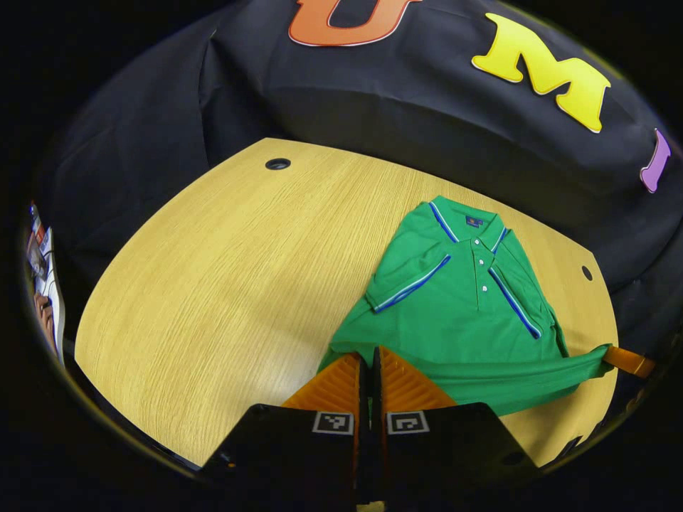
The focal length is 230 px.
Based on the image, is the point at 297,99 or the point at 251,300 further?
the point at 297,99

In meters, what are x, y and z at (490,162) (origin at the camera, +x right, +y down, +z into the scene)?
(0.314, -0.235, 0.374)

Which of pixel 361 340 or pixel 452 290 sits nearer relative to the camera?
pixel 361 340

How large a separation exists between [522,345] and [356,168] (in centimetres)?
46.9

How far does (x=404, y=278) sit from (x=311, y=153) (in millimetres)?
409

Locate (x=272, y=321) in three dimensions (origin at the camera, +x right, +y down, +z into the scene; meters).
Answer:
(-0.074, 0.077, 0.221)

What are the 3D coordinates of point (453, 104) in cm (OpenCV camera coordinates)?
(20.2, -34.0, 30.5)

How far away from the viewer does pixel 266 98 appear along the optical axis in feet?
1.359

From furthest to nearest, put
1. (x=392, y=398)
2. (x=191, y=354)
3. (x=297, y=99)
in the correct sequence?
(x=297, y=99)
(x=191, y=354)
(x=392, y=398)

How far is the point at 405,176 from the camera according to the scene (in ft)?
1.482

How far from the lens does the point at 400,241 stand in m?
0.288

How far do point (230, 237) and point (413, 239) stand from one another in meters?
0.253

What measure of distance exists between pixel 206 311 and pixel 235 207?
0.639ft

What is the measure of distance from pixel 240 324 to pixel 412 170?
1.592 feet

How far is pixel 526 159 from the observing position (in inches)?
12.54

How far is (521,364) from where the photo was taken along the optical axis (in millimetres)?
178

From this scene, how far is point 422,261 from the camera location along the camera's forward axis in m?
0.269

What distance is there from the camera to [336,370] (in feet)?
0.373

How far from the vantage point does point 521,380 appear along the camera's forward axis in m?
0.163

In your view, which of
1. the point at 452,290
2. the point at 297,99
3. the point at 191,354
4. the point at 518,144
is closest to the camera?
the point at 191,354

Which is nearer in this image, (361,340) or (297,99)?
(361,340)

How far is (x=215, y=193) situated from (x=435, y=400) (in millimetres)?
436

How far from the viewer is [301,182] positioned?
1.292ft
